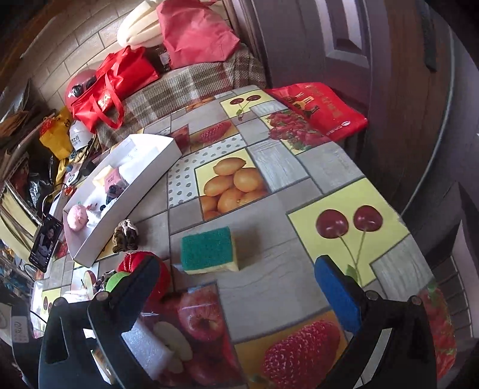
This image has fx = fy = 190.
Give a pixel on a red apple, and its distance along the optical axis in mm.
163,282, 179 mm
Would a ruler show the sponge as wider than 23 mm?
Yes.
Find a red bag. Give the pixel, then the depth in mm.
323,111, 495 mm
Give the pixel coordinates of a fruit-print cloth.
299,179
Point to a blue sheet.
I don't see a blue sheet.
